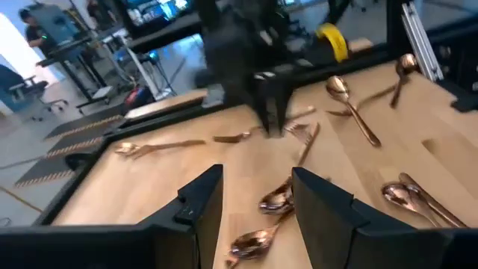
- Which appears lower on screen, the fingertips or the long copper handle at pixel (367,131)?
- The fingertips.
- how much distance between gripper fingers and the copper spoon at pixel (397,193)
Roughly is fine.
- 9 inches.
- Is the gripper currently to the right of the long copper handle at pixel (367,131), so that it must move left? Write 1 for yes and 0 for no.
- 0
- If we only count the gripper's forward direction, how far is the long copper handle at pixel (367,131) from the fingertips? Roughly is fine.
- 10 inches.
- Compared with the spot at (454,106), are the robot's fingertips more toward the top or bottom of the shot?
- Bottom.
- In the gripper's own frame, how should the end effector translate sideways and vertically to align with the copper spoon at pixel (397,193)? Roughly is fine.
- 7 inches right; 4 inches down.
